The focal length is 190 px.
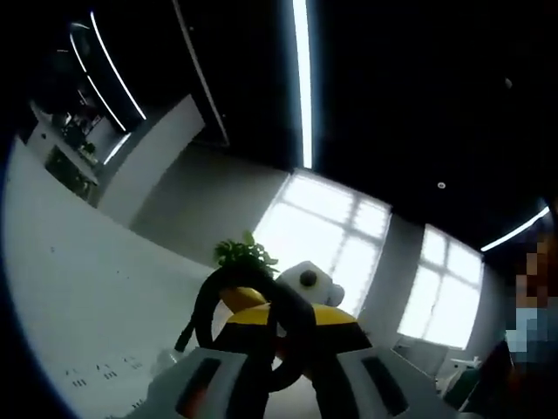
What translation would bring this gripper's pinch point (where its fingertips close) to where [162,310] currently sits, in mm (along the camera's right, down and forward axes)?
(-281, 153, 186)

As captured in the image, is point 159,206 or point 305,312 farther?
point 159,206

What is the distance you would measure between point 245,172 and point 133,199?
180.6 centimetres

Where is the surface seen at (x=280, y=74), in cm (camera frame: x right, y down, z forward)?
(-8.5, -164.6, 161.8)

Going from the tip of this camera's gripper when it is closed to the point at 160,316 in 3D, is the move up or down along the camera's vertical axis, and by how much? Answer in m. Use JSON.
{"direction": "down", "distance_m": 0.152}

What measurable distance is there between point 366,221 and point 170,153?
10.205ft

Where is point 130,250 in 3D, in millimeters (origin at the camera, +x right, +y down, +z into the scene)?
(-588, 112, 497)

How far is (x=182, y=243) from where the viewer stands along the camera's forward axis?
2390 millimetres

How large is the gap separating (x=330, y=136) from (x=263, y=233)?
1.610 meters

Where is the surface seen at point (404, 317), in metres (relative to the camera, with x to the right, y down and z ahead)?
(1.671, 1.383, 1.975)

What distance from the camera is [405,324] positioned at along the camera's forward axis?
193.3cm

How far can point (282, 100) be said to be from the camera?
6.426 feet

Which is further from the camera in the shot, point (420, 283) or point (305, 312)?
point (420, 283)

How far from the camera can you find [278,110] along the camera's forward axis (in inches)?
82.96

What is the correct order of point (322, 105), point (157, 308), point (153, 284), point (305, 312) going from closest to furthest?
1. point (305, 312)
2. point (157, 308)
3. point (153, 284)
4. point (322, 105)

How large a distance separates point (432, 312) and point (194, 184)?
14.412 feet

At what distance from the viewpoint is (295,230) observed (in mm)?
2571

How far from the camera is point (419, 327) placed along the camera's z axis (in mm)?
1884

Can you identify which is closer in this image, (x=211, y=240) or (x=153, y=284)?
(x=153, y=284)

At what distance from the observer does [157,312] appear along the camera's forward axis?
0.941ft

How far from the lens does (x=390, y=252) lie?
237.0 cm

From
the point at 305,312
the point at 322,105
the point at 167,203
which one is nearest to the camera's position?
the point at 305,312

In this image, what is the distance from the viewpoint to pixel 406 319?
1.961m

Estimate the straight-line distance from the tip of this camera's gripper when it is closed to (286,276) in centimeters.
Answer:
12.0

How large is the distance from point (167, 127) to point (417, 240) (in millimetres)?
4112

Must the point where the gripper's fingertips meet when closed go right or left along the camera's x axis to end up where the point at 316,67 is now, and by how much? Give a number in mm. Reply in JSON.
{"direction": "right", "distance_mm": 309}

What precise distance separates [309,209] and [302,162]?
0.771m
